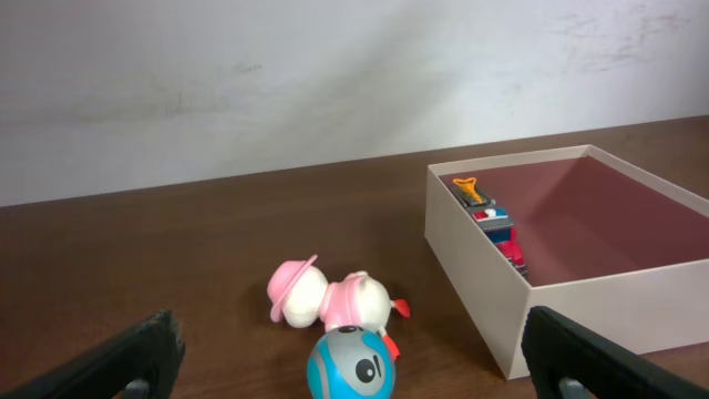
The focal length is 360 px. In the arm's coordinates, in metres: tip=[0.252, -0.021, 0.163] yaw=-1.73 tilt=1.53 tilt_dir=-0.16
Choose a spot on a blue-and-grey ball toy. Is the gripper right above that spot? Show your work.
Blue-and-grey ball toy: pixel (350, 361)
Spot straight below the gripper: below the image
Gap right in the image ≈ -0.009 m
Gap up in the image ≈ 0.077 m
Image right, in the arm's axes = (cos(yaw), sin(yaw)) = (cos(-1.73), sin(-1.73)) = (-0.159, -0.987)
Image up, in the arm's axes = (-sin(yaw), cos(yaw)) = (0.987, -0.159)
Move = gap right × image right + gap up × image up = -0.009 × (-0.159, -0.987) + 0.077 × (0.987, -0.159) = (0.077, -0.003) m
New position = tip + move = (0.252, -0.021) + (0.077, -0.003) = (0.329, -0.024) m
Length of the move = √(0.077² + (-0.003)²) = 0.077 m
Lined up (within 0.02 m)? 0.077 ≥ 0.02, so no
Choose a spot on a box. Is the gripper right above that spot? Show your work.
Box: pixel (612, 225)
Spot straight below the gripper: below the image
Gap right in the image ≈ 0.261 m
Gap up in the image ≈ 0.248 m
Image right, in the arm's axes = (cos(yaw), sin(yaw)) = (cos(-1.73), sin(-1.73)) = (-0.159, -0.987)
Image up, in the arm's axes = (-sin(yaw), cos(yaw)) = (0.987, -0.159)
Move = gap right × image right + gap up × image up = 0.261 × (-0.159, -0.987) + 0.248 × (0.987, -0.159) = (0.203, -0.297) m
New position = tip + move = (0.252, -0.021) + (0.203, -0.297) = (0.455, -0.318) m
Length of the move = √(0.203² + (-0.297)²) = 0.360 m
Lined up (within 0.02 m)? 0.360 ≥ 0.02, so no
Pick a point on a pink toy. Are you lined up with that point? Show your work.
Pink toy: pixel (350, 303)
Spot straight below the gripper: below the image
Gap right in the image ≈ -0.012 m
Gap up in the image ≈ 0.143 m
Image right, in the arm's axes = (cos(yaw), sin(yaw)) = (cos(-1.73), sin(-1.73)) = (-0.159, -0.987)
Image up, in the arm's axes = (-sin(yaw), cos(yaw)) = (0.987, -0.159)
Move = gap right × image right + gap up × image up = -0.012 × (-0.159, -0.987) + 0.143 × (0.987, -0.159) = (0.143, -0.011) m
New position = tip + move = (0.252, -0.021) + (0.143, -0.011) = (0.395, -0.032) m
Length of the move = √(0.143² + (-0.011)²) = 0.143 m
Lined up (within 0.02 m)? 0.143 ≥ 0.02, so no
